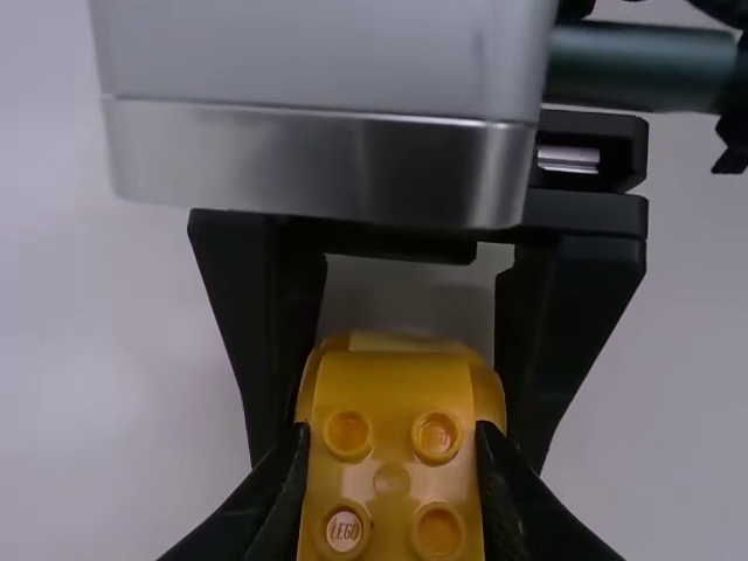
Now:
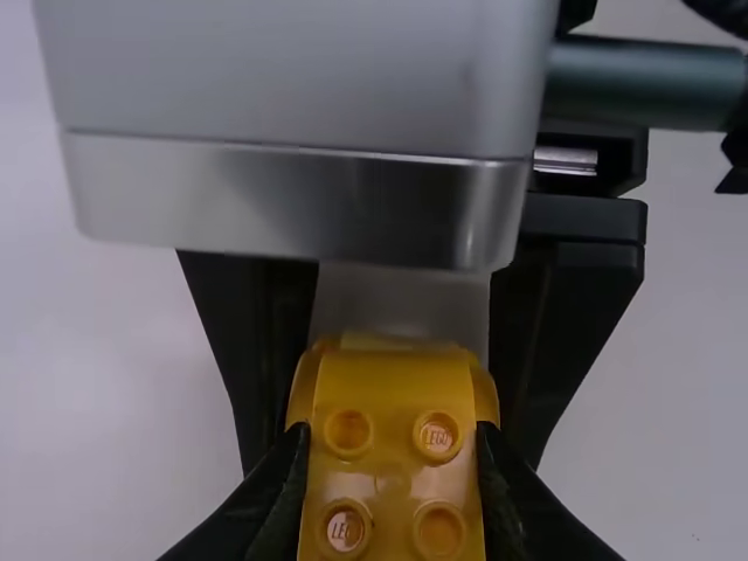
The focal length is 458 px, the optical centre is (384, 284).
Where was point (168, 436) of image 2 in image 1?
[178, 472]
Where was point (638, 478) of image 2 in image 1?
[663, 509]
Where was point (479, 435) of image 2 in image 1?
on the gripper
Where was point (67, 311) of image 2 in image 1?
[74, 343]
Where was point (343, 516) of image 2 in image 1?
moved
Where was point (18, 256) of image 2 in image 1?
[24, 287]
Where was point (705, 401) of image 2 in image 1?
[727, 427]
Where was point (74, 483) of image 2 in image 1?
[79, 523]
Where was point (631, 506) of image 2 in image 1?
[658, 540]
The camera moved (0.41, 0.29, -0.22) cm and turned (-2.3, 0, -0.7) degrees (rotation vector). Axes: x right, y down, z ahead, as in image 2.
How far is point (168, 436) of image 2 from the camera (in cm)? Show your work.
Match in image 1: (178, 472)
Lens distortion: small
Without the rotation = (178, 472) rotated by (2.3, 0, 0.7) degrees = (179, 448)
Shift in y = 448 − 436 = 12 px
Pixels from centre = 448 − 284 = 164 px
Depth = (focal length × move down − pixels from centre × move ahead) / shift = (458 × 0.29 − 164 × (-0.22)) / 12 = (132.82 − (-36.08)) / 12 = 168.9 / 12 = 14.1 cm
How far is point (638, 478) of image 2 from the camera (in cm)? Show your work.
Match in image 1: (663, 509)
Lens distortion: small
Without the rotation = (663, 509) rotated by (2.3, 0, 0.7) degrees = (655, 490)
Shift in x = 655 − 638 = 17 px
Pixels from centre = 655 − 384 = 271 px
Depth = (focal length × move right − pixels from centre × move ahead) / shift = (458 × 0.41 − 271 × (-0.22)) / 17 = (187.78 − (-59.62)) / 17 = 247.4 / 17 = 14.6 cm
